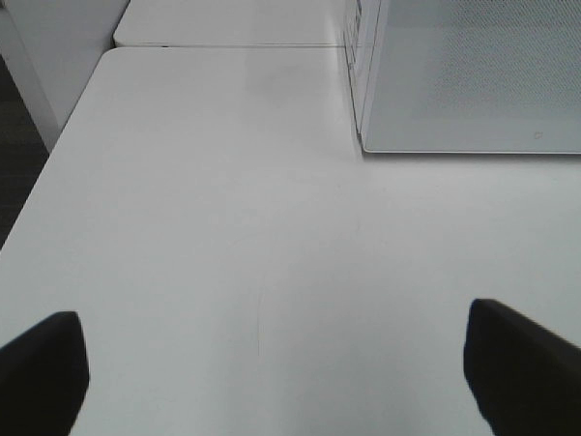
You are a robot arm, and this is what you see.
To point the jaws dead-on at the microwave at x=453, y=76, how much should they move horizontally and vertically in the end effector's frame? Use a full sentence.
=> To line the gripper up with the microwave, it should move 7.0 in right and 1.2 in up.
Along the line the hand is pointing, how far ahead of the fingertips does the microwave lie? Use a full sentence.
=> The approach-axis offset between the TCP and the microwave is 14.4 in.
